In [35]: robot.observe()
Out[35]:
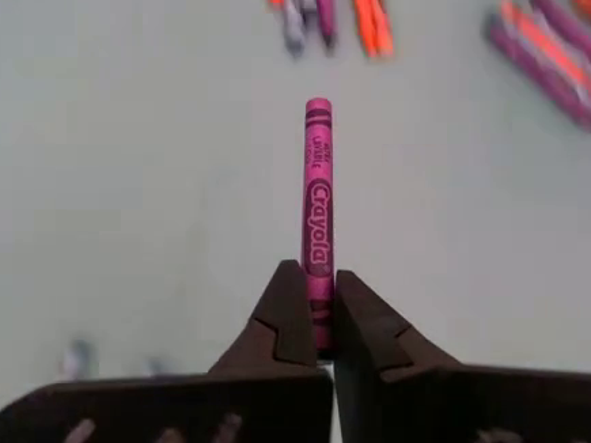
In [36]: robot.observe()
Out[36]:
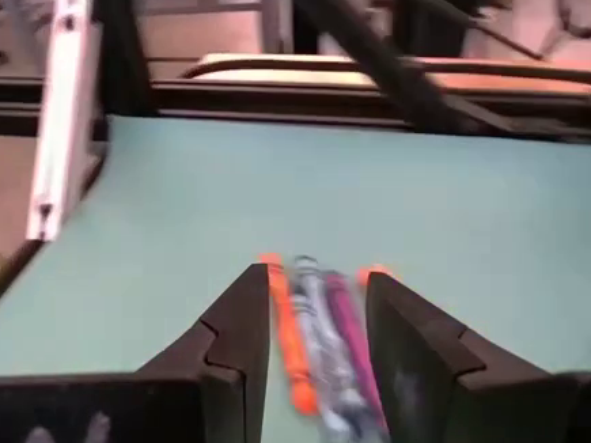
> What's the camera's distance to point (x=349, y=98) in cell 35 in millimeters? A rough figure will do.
239 mm
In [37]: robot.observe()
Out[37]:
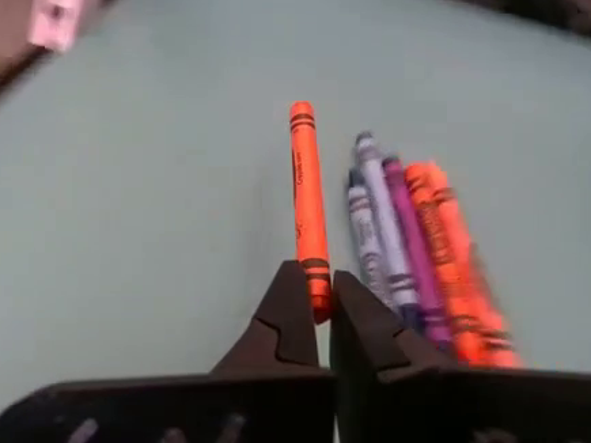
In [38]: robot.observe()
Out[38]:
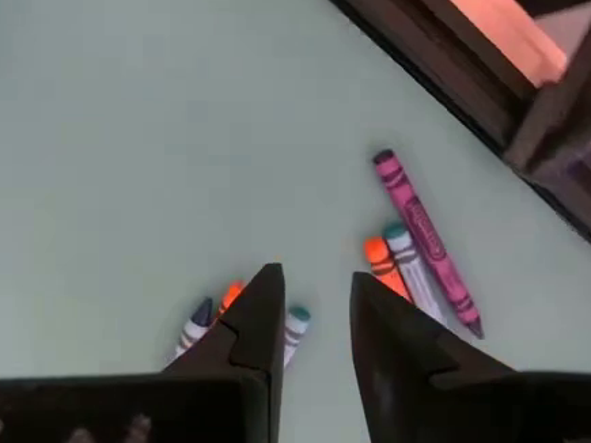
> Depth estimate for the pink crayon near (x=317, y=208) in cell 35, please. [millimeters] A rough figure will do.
104 mm
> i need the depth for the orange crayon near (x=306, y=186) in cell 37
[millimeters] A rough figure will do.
121 mm
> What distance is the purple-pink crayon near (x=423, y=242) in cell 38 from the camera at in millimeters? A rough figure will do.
166 mm
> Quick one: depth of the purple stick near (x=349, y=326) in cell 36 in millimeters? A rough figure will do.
195 mm
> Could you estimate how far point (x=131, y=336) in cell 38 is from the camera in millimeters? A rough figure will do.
168 mm
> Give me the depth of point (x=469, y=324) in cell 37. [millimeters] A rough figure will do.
146 mm
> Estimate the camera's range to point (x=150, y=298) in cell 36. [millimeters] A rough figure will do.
214 mm
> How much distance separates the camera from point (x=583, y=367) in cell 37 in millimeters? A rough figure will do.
147 mm
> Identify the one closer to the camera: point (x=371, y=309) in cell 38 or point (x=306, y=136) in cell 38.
Point (x=371, y=309) in cell 38
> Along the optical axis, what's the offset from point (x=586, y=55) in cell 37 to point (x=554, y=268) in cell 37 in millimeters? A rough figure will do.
-70 mm
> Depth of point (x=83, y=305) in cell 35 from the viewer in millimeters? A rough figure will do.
204 mm
